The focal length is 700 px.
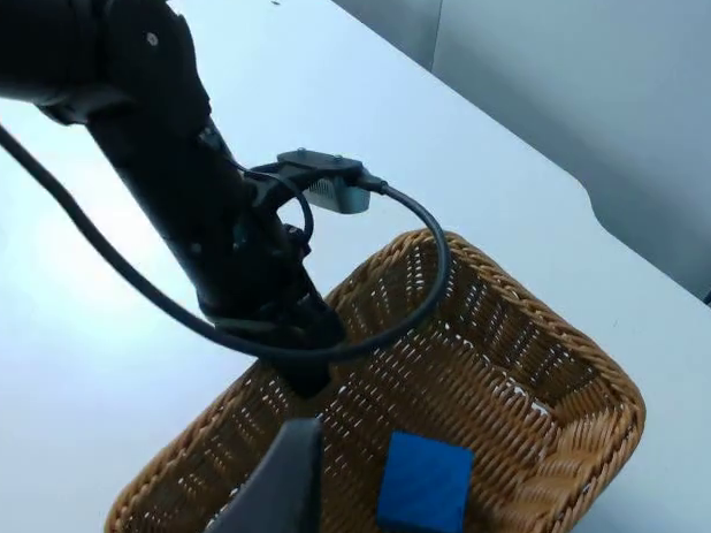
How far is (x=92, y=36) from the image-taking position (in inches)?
11.27

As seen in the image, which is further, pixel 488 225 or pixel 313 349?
pixel 488 225

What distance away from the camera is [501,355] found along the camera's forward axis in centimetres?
51.7

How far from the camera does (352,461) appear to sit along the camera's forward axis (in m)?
0.493

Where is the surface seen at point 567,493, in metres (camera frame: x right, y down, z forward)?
(0.120, 0.128, 0.398)

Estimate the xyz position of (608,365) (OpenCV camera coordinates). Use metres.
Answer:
(0.157, 0.062, 0.439)

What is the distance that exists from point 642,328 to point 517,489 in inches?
8.02

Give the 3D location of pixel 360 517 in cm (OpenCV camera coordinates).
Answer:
(0.3, 17.0, 47.2)

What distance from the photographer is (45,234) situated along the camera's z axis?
2.023ft

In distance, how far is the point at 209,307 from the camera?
384 millimetres

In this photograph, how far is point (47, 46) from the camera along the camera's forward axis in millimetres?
274

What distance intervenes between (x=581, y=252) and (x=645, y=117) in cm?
13.3

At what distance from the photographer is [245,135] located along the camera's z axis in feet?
2.292

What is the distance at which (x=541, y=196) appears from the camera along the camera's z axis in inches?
26.48

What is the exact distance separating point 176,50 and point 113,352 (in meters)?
0.312

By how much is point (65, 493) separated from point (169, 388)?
10.1 cm

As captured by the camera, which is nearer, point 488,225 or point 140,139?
point 140,139

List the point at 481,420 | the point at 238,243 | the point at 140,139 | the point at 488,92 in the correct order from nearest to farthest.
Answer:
the point at 140,139, the point at 238,243, the point at 481,420, the point at 488,92

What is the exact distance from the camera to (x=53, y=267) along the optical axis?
59.7 cm

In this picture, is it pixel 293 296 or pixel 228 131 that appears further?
pixel 228 131

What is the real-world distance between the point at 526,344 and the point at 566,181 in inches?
10.02

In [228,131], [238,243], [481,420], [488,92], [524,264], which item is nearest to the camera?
[238,243]

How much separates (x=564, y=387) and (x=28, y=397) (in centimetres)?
39.2
